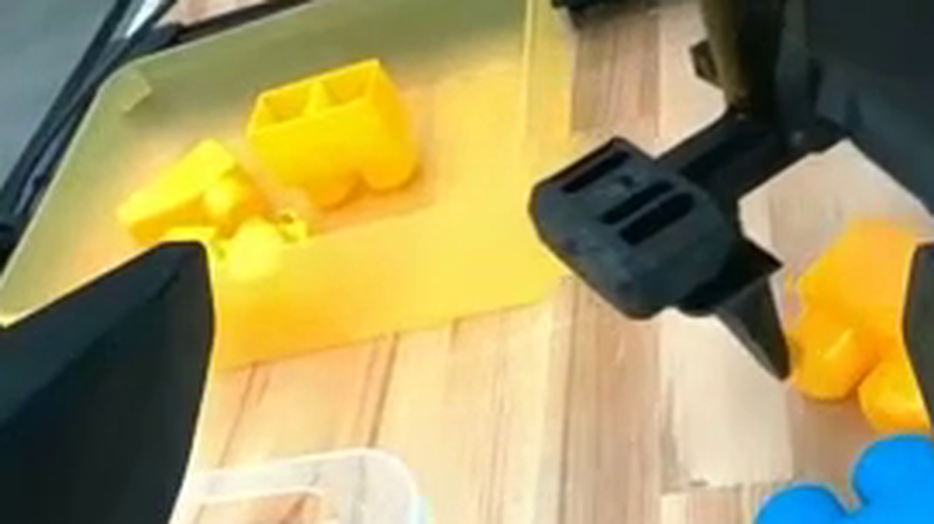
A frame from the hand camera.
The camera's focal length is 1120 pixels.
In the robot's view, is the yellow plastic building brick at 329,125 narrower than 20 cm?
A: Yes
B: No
A
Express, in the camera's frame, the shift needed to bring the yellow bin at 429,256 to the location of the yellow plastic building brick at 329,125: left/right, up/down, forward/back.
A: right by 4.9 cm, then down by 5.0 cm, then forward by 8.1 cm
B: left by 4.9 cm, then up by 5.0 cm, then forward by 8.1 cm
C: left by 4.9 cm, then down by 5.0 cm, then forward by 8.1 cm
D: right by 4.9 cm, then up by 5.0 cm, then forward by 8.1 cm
B
